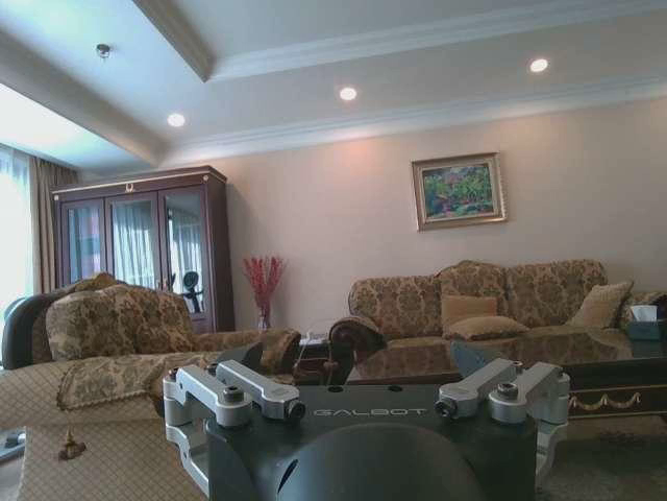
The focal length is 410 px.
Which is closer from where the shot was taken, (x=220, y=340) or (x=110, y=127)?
(x=220, y=340)

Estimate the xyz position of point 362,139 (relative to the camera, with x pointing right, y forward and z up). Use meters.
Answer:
(0.251, 3.877, 1.105)

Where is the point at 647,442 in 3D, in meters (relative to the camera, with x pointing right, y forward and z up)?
(1.479, 1.935, -0.878)

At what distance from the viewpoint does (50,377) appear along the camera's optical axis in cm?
145.4

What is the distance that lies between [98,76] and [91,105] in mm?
390

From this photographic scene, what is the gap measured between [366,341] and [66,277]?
9.233ft

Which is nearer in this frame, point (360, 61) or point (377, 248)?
point (360, 61)

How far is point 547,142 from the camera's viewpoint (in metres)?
3.653

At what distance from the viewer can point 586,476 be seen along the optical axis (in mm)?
1668

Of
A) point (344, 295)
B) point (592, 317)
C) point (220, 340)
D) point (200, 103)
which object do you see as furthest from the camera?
point (344, 295)

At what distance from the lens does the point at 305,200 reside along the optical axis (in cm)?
388.3

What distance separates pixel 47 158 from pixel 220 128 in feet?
5.155

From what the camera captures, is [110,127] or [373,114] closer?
[110,127]

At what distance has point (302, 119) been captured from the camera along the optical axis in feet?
12.658

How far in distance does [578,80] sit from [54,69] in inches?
161.39

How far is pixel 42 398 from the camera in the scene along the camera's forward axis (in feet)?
4.641

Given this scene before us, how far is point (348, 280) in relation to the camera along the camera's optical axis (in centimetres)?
375.5

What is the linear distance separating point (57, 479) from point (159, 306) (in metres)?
0.882

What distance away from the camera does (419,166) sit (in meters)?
3.754

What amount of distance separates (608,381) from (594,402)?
0.090 metres

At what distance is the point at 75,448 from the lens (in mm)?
1380

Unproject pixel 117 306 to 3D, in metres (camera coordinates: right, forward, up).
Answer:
(-0.980, 1.835, -0.223)

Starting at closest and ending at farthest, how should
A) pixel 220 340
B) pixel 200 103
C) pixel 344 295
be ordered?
pixel 220 340 → pixel 200 103 → pixel 344 295
